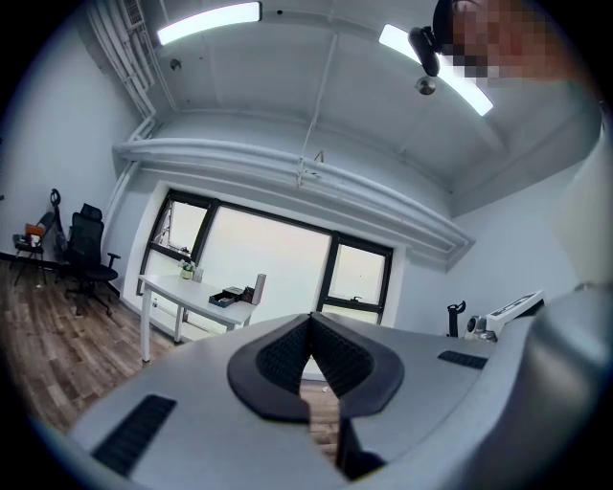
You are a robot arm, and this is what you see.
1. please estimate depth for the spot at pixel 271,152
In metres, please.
1.067
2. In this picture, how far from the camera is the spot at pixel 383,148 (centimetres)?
182.1
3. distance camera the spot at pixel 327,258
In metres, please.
1.809
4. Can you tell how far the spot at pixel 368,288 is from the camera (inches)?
73.0
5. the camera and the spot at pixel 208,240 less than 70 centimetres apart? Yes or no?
no
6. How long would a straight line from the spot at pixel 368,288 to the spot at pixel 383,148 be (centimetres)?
209.0
